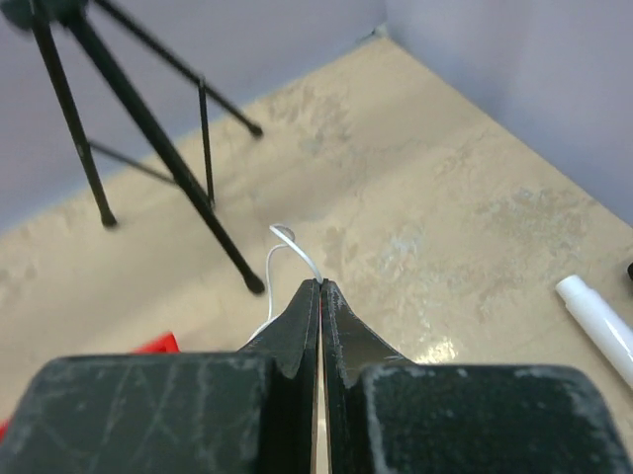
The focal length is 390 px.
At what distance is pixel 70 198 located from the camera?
1.942 feet

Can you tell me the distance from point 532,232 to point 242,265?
332mm

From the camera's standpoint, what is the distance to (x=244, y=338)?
43.6 centimetres

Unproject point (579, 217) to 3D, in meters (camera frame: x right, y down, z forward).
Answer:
(0.294, -0.029, 0.445)

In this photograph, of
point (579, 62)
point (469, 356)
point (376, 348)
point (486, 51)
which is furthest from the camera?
point (486, 51)

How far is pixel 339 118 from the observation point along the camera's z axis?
0.586 meters

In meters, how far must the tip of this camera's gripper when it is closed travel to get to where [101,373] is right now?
0.118

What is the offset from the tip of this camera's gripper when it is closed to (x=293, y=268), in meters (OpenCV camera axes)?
(-0.036, 0.012, 0.322)

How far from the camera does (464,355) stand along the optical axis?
390mm

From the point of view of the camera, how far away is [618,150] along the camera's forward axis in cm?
42.2

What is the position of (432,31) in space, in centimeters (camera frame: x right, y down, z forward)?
(16.8, -33.0, 59.8)

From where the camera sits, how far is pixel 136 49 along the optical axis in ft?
1.754

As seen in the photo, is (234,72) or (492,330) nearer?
(492,330)

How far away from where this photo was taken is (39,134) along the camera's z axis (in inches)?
21.57

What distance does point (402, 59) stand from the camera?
633 mm

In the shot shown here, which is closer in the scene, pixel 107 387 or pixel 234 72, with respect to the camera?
pixel 107 387

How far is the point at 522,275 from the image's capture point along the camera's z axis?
42.2 centimetres

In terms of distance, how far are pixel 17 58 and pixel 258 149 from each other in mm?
314

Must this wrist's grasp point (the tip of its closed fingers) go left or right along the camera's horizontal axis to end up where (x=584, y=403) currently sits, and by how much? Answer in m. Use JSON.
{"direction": "right", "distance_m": 0.022}

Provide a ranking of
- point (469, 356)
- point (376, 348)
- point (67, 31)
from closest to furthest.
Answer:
point (376, 348), point (67, 31), point (469, 356)

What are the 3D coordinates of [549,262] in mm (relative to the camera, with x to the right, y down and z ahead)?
(247, 21, 424)

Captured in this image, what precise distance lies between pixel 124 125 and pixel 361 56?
400 millimetres

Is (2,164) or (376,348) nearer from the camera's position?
(376,348)

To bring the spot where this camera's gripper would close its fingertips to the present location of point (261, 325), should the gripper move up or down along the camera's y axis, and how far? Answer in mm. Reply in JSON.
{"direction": "down", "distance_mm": 75}

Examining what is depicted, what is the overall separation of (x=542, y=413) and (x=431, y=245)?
441 millimetres

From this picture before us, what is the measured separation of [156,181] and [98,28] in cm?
20.7

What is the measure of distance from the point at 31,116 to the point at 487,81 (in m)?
0.636
